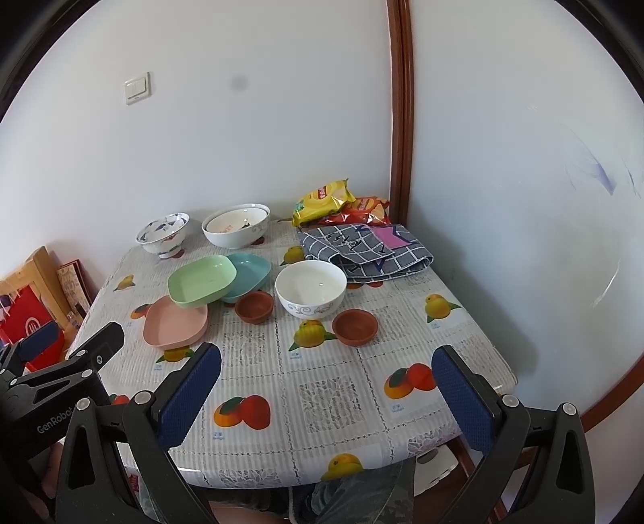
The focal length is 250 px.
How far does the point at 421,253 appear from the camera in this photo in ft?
1.670

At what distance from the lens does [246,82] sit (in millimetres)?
529

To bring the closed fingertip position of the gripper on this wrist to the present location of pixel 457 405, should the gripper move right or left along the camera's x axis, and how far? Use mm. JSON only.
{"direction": "right", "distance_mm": 52}

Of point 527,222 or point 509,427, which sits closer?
point 509,427

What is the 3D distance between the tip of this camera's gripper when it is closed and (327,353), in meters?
0.262

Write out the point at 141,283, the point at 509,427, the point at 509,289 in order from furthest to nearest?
the point at 141,283 > the point at 509,289 > the point at 509,427

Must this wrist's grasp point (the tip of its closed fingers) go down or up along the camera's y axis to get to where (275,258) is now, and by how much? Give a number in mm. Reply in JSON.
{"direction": "up", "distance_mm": 75}

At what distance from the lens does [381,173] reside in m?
0.797

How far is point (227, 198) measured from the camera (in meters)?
0.720

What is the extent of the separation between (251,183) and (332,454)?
730mm

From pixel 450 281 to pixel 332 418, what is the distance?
1.773 ft

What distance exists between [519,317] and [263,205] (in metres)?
0.733

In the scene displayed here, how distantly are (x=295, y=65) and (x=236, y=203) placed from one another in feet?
1.570

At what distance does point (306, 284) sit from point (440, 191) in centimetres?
47.0

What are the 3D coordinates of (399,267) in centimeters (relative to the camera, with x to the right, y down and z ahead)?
(15.1, -1.6, 50.8)

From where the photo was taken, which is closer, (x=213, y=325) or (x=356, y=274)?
(x=213, y=325)

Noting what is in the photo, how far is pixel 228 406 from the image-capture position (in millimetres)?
301

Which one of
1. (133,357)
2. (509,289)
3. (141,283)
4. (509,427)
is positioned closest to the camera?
(509,427)

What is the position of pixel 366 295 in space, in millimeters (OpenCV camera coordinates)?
(76, 40, 482)

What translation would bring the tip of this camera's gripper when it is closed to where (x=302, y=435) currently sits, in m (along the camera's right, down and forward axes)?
(-0.032, 0.171, 0.144)

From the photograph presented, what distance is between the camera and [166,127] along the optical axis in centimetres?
53.2

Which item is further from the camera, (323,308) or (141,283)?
(141,283)

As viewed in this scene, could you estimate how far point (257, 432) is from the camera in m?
0.273

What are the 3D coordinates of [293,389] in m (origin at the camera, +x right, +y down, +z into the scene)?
(-0.048, 0.164, 0.330)

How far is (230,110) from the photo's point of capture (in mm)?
569

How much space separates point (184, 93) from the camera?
1.611 ft

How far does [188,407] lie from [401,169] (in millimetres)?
847
